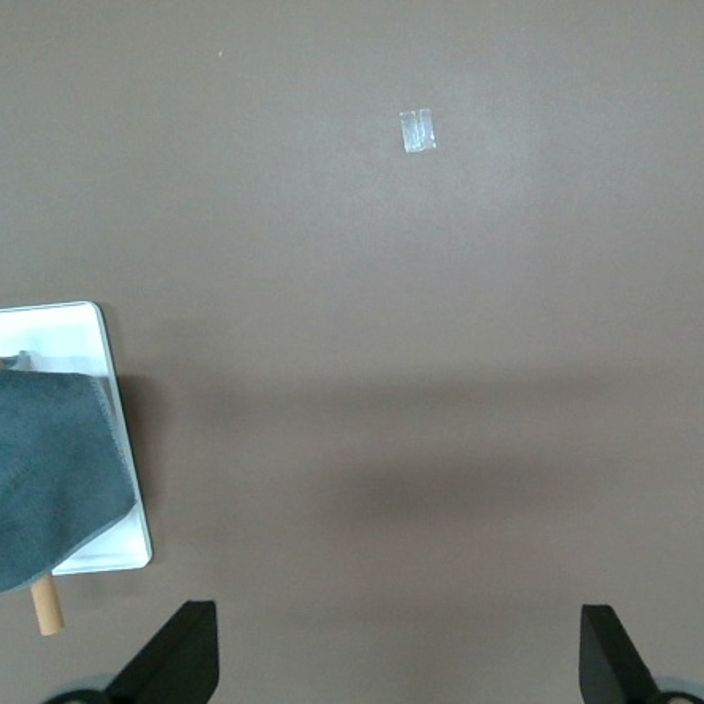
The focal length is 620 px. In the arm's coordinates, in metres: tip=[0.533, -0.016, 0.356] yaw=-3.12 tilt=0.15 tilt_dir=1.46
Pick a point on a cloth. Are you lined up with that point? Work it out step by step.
Cloth: pixel (29, 471)
Spot straight below the gripper: (436, 357)
Error right in the image: about -0.287 m
Error up in the image: about -0.058 m
Image right, in the arm's axes = (cos(yaw), sin(yaw)) = (cos(-3.12), sin(-3.12)) = (-1.000, -0.022)
Image up, in the arm's axes = (-sin(yaw), cos(yaw)) = (0.022, -1.000)
Move = error right * image right + error up * image up = -0.287 * (-1.000, -0.022) + (-0.058) * (0.022, -1.000) = (0.286, 0.064) m
Target = tip + move = (0.533, -0.016) + (0.286, 0.064) = (0.819, 0.048) m
Distance to move = sqrt(0.286^2 + 0.064^2) = 0.293 m
Lined up (within 0.02 m)? 0.293 >= 0.02, so no
